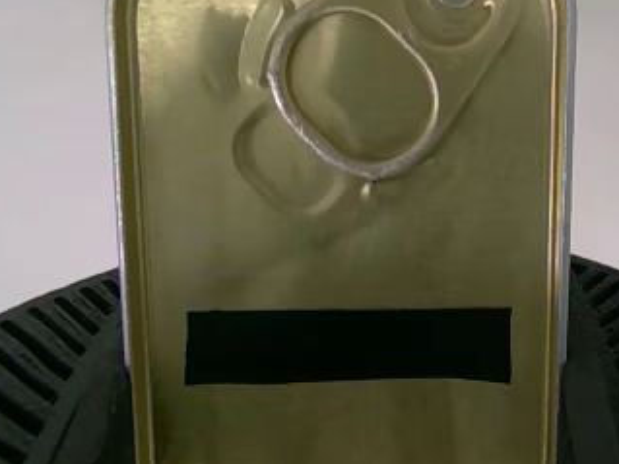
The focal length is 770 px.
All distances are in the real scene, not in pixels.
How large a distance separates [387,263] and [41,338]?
1.73 inches

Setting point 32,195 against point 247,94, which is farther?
point 32,195

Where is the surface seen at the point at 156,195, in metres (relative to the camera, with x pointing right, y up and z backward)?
(-0.018, 0.004, -0.095)

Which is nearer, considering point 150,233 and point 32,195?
point 150,233

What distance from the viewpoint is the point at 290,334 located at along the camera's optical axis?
9.5cm

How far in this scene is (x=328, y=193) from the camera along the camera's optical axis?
0.092 m

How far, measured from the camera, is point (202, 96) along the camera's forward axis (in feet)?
0.305

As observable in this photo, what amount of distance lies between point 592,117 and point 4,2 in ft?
0.641

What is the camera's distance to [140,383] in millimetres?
97

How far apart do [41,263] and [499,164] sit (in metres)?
0.211

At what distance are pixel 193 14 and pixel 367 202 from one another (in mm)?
30

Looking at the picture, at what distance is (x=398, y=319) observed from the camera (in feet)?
0.302

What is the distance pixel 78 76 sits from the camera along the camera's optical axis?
26.1cm

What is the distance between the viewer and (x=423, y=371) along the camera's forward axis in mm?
92

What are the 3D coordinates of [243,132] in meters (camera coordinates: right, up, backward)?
(-0.008, 0.012, -0.093)

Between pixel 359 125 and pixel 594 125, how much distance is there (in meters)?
0.171

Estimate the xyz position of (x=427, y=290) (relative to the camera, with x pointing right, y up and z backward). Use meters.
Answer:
(0.014, -0.007, -0.091)

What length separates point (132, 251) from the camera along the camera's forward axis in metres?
0.096

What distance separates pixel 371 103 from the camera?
0.090 metres

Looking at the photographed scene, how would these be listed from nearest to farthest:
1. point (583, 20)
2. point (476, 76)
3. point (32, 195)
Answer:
point (476, 76) → point (583, 20) → point (32, 195)

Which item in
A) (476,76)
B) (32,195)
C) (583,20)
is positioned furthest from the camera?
(32,195)

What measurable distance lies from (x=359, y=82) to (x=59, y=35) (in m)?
0.198

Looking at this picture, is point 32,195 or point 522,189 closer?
point 522,189
